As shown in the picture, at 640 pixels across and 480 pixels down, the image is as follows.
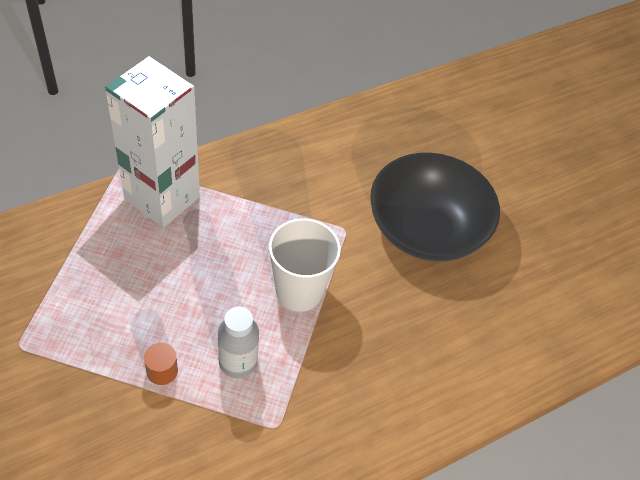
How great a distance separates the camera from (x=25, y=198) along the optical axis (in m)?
2.104

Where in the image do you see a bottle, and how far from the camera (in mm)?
(238, 343), 900 mm

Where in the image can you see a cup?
(302, 257)

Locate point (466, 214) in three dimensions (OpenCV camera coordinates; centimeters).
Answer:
(19.3, -3.4, 111.1)

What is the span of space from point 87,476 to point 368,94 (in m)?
0.663

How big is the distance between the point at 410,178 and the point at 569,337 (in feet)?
0.944

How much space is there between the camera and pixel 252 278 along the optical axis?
1038 mm

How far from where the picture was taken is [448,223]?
3.642 ft

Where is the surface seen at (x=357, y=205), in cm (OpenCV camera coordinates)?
(5.0, -4.6, 112.0)

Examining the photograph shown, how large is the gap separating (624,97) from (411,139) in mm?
352

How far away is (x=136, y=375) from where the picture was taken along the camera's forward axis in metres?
0.951

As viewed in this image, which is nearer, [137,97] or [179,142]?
[137,97]

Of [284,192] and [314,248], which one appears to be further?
[284,192]

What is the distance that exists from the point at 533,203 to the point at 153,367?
0.556 m

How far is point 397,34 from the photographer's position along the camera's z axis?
2.572 m

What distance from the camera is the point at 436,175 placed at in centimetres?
112.6

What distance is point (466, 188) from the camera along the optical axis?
111.5 centimetres

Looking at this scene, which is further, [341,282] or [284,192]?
[284,192]

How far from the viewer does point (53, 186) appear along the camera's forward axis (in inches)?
83.95
